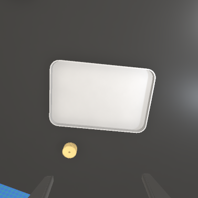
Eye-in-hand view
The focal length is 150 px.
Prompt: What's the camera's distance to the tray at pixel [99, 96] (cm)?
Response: About 43.8 cm.

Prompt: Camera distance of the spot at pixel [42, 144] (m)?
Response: Roughly 0.478 m from the viewpoint.

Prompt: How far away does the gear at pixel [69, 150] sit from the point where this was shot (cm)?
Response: Roughly 45.9 cm from the viewpoint.

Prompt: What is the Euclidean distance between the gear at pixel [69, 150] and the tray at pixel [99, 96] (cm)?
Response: approx 18.8 cm

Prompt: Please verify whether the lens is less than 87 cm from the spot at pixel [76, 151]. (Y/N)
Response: Y

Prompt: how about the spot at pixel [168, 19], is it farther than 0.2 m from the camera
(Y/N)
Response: Y

